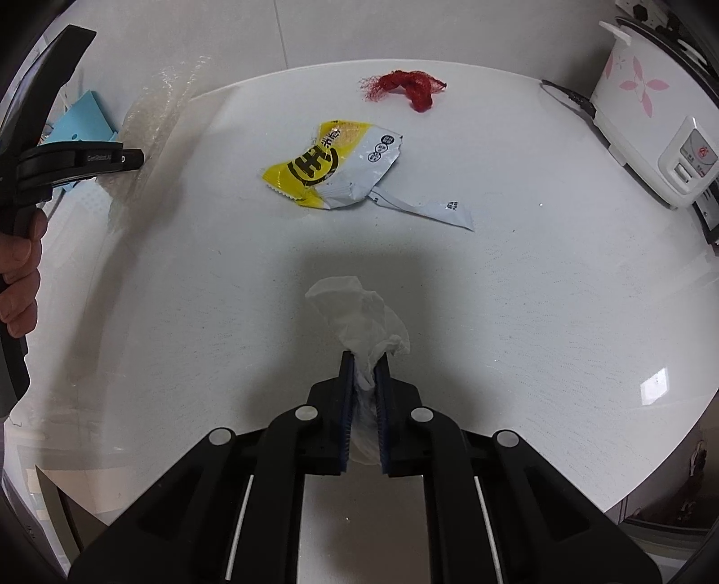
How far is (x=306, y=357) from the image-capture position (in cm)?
14.8

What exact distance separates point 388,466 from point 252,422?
0.105 metres

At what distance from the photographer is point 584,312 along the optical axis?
0.151m

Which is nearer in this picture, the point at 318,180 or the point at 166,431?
the point at 166,431

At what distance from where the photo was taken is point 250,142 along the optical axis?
22.2cm

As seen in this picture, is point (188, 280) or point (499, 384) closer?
point (499, 384)

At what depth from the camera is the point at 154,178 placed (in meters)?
0.217

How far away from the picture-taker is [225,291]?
164 mm

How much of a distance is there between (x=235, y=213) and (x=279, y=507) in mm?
198

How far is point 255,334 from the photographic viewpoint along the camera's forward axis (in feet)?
0.502

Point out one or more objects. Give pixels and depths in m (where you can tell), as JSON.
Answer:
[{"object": "white tissue", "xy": [360, 314], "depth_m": 0.127}, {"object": "red net", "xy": [407, 87]}, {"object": "table", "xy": [539, 278], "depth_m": 0.162}, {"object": "yellow wrapper", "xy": [333, 164], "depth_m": 0.191}]

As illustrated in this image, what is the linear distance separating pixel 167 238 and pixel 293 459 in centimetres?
21.4

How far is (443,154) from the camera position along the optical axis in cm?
20.6

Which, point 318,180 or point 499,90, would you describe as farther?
point 499,90

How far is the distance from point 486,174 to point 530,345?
0.139m

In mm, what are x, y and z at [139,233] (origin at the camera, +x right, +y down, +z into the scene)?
(-210, -55, 189)

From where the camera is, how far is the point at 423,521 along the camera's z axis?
11.0 centimetres

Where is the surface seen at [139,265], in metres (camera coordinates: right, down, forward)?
(-0.191, -0.023, 0.175)
